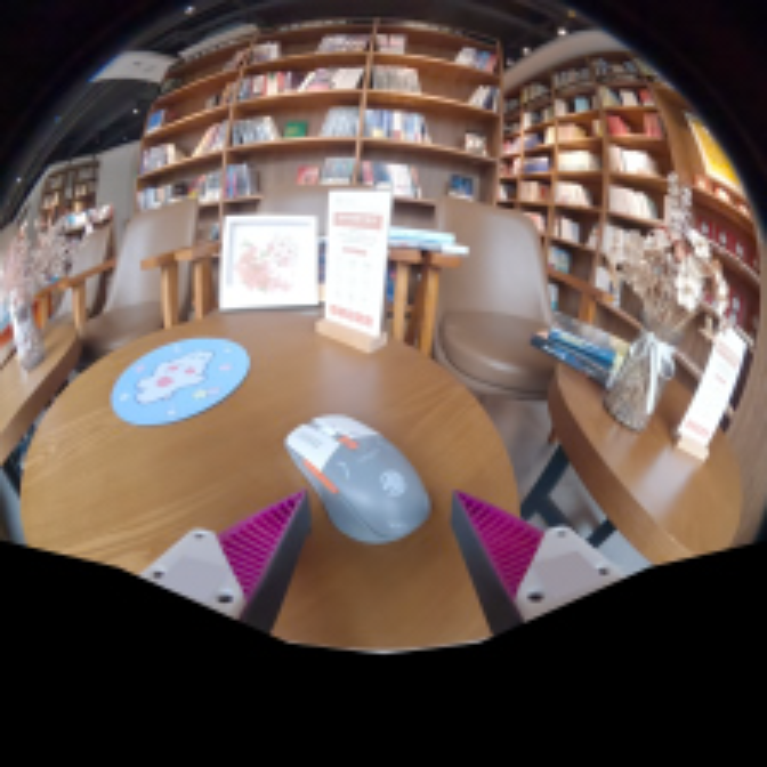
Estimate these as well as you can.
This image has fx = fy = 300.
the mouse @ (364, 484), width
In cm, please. 6.3 cm
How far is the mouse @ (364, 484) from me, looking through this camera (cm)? It's roughly 18.5 cm from the lens.
